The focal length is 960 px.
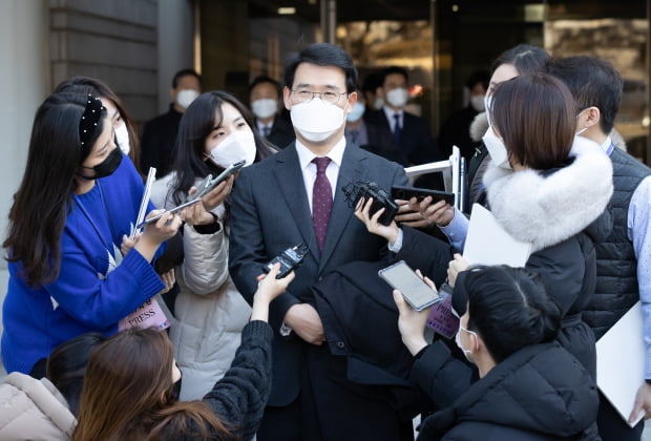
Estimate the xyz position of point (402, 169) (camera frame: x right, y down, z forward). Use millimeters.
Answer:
(296, -195, 3666)

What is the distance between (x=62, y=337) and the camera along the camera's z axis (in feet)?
11.0

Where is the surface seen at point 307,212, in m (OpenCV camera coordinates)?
(-0.07, -0.03, 3.54)

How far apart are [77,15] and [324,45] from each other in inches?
199

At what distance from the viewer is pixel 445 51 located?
40.4ft

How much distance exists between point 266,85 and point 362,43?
3664 millimetres

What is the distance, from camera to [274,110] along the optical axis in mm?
8695

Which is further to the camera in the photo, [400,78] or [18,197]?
[400,78]

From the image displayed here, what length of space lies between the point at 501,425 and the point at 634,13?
1049 cm

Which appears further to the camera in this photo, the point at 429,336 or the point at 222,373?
the point at 222,373

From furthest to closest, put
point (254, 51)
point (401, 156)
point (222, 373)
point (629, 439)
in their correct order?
1. point (254, 51)
2. point (401, 156)
3. point (222, 373)
4. point (629, 439)

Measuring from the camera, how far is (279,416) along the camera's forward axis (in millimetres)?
3523

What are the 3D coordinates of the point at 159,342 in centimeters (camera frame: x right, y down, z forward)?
(-46, 34, 263)

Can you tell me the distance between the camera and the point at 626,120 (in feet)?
40.0

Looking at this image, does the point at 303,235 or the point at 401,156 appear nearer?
the point at 303,235

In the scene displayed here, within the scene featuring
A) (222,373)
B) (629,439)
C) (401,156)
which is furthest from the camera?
(401,156)

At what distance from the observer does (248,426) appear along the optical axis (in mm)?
2842

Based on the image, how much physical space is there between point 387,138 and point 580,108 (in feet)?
16.8

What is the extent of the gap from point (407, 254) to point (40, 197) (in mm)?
1280

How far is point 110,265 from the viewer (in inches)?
136

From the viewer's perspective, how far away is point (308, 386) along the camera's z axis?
3.51m

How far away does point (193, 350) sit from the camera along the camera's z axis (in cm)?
400

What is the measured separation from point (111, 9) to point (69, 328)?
6163 mm
